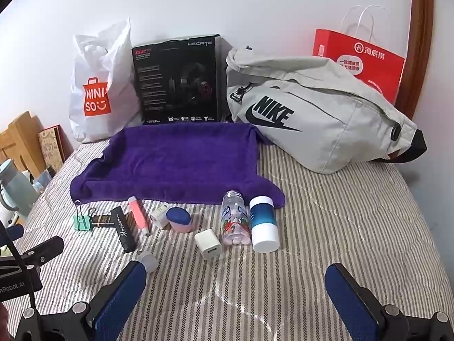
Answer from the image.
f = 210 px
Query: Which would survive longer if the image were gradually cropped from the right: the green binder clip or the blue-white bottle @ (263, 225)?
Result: the green binder clip
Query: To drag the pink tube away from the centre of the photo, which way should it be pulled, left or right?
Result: left
